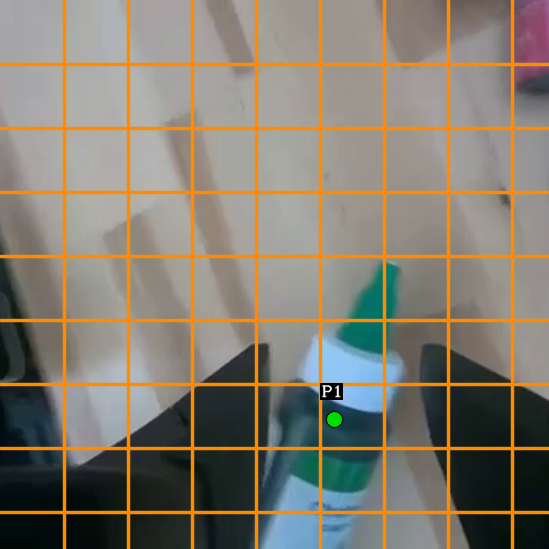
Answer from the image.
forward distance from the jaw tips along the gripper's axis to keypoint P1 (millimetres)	15
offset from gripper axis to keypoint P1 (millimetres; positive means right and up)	(-1, -27)
